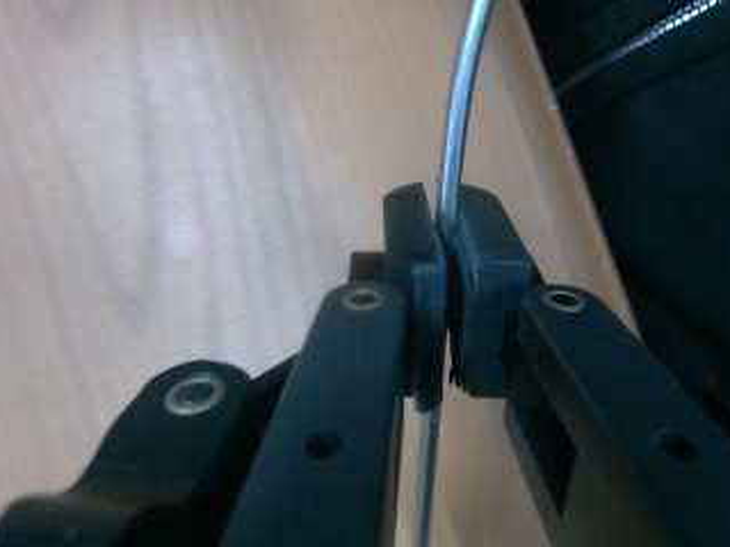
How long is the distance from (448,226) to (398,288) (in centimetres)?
2.0

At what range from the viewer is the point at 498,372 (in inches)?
3.55

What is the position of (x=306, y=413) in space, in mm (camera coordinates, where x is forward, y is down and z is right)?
(59, 17, -7)

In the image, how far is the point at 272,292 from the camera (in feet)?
0.521

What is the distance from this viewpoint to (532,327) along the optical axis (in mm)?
76

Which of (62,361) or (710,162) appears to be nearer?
(710,162)

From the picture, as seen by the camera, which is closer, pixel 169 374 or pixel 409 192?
pixel 169 374

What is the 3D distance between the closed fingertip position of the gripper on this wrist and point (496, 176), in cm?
6.4

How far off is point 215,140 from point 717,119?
154 millimetres

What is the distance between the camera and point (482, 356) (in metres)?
0.089

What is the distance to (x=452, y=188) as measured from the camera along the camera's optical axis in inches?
3.94

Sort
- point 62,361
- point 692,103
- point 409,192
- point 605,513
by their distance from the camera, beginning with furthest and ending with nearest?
1. point 62,361
2. point 692,103
3. point 409,192
4. point 605,513

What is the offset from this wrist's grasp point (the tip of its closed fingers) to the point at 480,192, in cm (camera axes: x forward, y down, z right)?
(0.3, -1.4, 1.3)

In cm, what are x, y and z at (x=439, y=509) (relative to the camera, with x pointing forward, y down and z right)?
(14.8, 7.2, 2.3)

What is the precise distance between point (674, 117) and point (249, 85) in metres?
0.135

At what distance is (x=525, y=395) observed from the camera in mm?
84

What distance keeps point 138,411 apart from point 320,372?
0.023 meters

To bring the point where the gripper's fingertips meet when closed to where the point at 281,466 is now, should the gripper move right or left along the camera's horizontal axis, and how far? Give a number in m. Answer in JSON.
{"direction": "left", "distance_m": 0.021}

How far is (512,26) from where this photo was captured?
155 mm

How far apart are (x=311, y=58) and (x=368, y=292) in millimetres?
112

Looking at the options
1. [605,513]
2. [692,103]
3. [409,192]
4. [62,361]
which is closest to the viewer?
[605,513]

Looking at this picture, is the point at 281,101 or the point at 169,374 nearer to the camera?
the point at 169,374

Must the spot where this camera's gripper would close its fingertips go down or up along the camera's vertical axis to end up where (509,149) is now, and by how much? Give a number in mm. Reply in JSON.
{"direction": "up", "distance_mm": 36}

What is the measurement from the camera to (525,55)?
0.503 ft

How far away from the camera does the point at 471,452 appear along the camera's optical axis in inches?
5.87

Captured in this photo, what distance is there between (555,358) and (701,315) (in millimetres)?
129

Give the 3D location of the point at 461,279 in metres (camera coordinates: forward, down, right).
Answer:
(0.090, 0.001, 0.018)
